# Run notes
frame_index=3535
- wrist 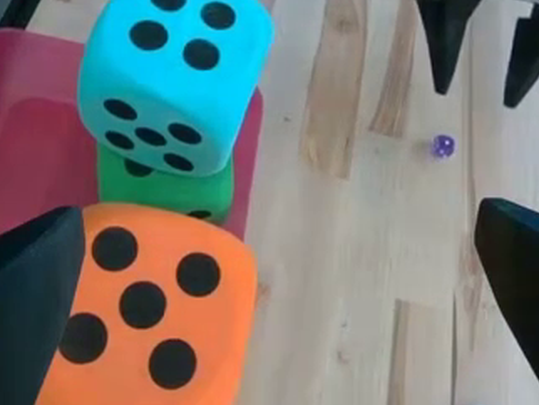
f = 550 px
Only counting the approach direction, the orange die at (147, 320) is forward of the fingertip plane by 6 centimeters.
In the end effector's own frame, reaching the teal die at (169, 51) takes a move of 4 centimeters left, 1 centimeter up and 15 centimeters forward.
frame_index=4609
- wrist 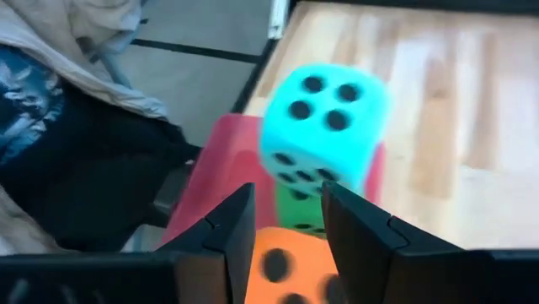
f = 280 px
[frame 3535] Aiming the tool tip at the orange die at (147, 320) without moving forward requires 4 centimeters left and 7 centimeters down.
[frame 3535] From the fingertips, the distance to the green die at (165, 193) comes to 20 centimeters.
